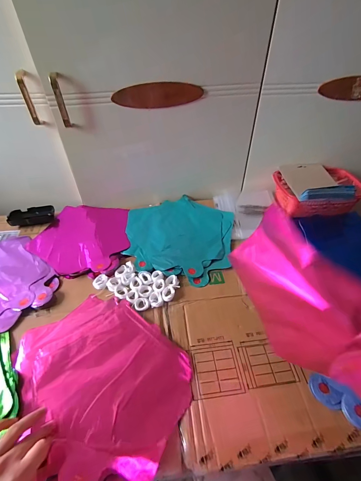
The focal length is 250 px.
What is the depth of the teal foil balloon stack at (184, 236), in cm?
62.4
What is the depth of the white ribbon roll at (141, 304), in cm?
48.3
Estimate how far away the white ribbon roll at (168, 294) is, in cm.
49.9
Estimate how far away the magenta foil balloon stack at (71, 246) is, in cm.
62.1
